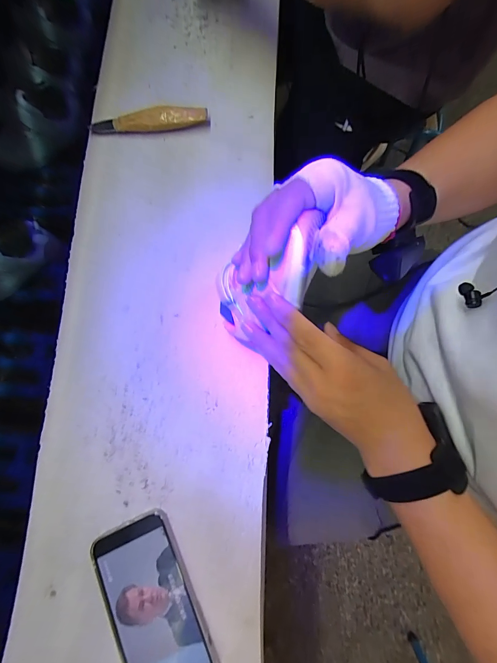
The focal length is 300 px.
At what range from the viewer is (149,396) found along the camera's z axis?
0.347 metres

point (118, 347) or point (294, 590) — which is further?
point (294, 590)

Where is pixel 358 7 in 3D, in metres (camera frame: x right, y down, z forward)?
(0.117, -0.346, 0.319)

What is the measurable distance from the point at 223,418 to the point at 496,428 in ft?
0.810

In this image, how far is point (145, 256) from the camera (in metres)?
0.379

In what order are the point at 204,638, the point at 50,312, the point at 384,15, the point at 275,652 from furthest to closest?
the point at 275,652, the point at 50,312, the point at 384,15, the point at 204,638

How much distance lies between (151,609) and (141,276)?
0.352m

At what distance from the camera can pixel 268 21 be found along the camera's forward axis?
48.9 cm

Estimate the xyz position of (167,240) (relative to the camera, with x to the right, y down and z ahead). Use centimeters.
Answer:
(-10.3, -11.7, 38.4)

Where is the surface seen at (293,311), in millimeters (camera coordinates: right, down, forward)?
(37, -17, 244)

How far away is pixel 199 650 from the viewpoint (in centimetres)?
28.5

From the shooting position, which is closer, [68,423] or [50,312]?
[68,423]

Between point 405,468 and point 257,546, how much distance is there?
17.9cm

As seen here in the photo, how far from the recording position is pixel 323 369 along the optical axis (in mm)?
239

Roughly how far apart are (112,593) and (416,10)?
0.679 metres

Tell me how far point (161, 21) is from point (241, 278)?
19.83 inches

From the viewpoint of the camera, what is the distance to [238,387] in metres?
0.354

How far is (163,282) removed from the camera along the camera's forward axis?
374 mm

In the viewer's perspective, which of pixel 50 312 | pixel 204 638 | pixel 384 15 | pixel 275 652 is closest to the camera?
pixel 204 638

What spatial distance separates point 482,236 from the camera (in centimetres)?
32.8

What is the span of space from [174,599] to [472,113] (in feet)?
1.914

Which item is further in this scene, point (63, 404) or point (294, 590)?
point (294, 590)

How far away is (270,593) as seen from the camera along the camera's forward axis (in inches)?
36.63
